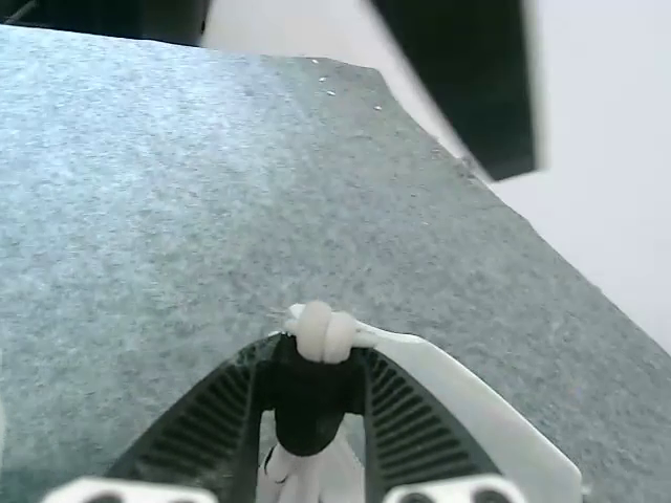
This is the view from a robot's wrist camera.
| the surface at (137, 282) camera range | 31.8 centimetres |
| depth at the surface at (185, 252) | 35.2 centimetres |
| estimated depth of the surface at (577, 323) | 45.3 centimetres |
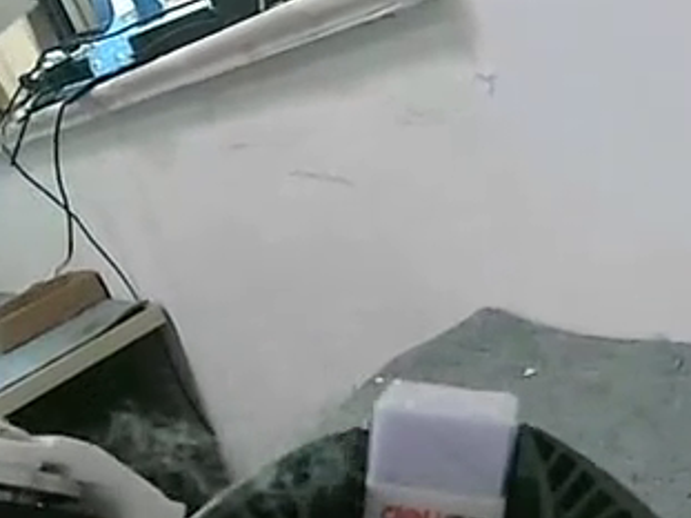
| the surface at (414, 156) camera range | 77.7 centimetres |
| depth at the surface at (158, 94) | 107.4 centimetres |
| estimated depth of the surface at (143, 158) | 119.4 centimetres |
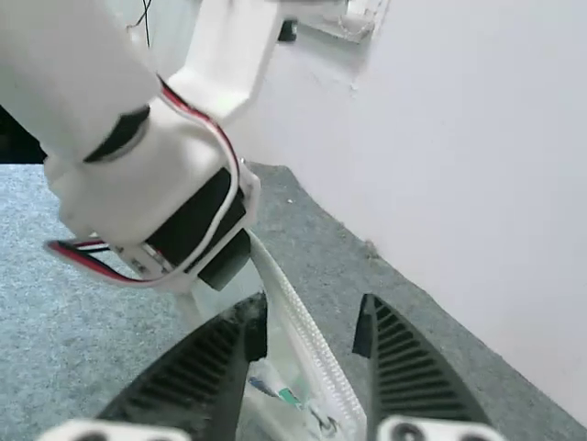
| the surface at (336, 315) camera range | 46.6 centimetres |
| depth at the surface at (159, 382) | 8.6 centimetres |
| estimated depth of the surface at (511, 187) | 47.3 centimetres |
